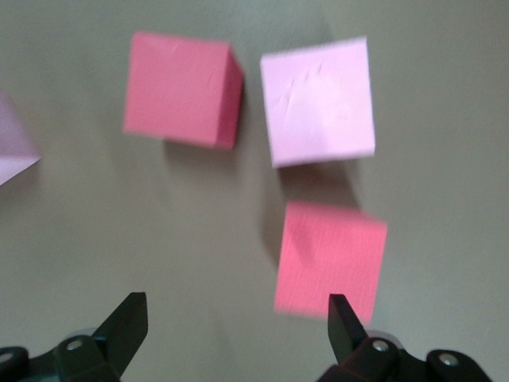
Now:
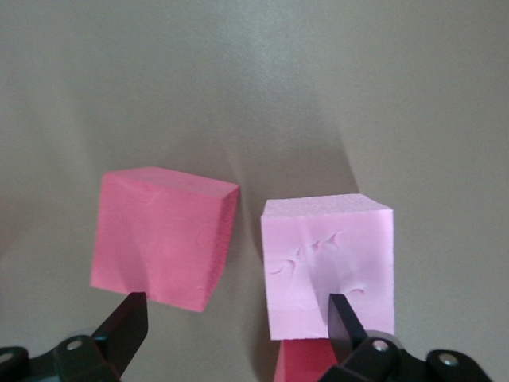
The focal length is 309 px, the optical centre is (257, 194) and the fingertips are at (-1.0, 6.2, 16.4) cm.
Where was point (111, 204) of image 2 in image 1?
[140, 58]
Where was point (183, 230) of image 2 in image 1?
[197, 75]
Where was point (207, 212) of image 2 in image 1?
[217, 59]
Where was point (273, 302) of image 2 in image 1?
[274, 130]
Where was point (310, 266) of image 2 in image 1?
[302, 95]
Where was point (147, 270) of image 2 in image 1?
[169, 112]
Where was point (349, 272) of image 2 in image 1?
[333, 99]
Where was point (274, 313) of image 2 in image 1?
[276, 140]
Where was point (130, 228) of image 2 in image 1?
[155, 77]
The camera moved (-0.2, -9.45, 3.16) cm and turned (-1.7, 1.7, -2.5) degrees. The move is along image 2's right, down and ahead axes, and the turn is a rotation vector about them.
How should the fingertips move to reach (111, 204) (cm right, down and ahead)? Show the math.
Same point in image 1: (140, 58)
Lens distortion: small
Corrected for the turn = (140, 58) rotated by (1.7, -1.7, 2.5) degrees = (134, 40)
Parallax in y = 40 − 204 = -164 px
Pixels from centre = 40 − 194 = -154 px
Depth = (focal length × move down − pixels from centre × move ahead) ÷ parallax = (309 × (-9.45) − (-154) × 3.16) ÷ (-164) = (-2920.05 − (-486.64)) ÷ (-164) = -2433.41 ÷ (-164) = 14.8 cm
Right of the camera = (x − centre x) × depth ÷ focal length = (111 − 257) × 14.8 ÷ 309 = -7.0 cm
Down from the camera = (y − centre y) × depth ÷ focal length = (204 − 194) × 14.8 ÷ 309 = 0.5 cm
From the fingertips = (right, down, depth) − fingertips = (-7.0, 0.5, 14.8) − (-1.0, 6.2, 16.4) = (-6.0, -5.7, -1.6) cm
Between the fingers? no
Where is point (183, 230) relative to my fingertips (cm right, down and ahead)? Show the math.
Same point in image 1: (197, 75)
Lens distortion: small
Corrected for the turn = (197, 75) rotated by (1.7, -1.7, 2.5) degrees = (192, 61)
Parallax in y = 61 − 230 = -169 px
Pixels from centre = 61 − 194 = -133 px
Depth = (focal length × move down − pixels from centre × move ahead) ÷ parallax = (309 × (-9.45) − (-133) × 3.16) ÷ (-169) = (-2920.05 − (-420.28)) ÷ (-169) = -2499.77 ÷ (-169) = 14.8 cm
Right of the camera = (x − centre x) × depth ÷ focal length = (183 − 257) × 14.8 ÷ 309 = -3.5 cm
Down from the camera = (y − centre y) × depth ÷ focal length = (230 − 194) × 14.8 ÷ 309 = 1.7 cm
From the fingertips = (right, down, depth) − fingertips = (-3.5, 1.7, 14.8) − (-1.0, 6.2, 16.4) = (-2.5, -4.5, -1.6) cm
Between the fingers? no
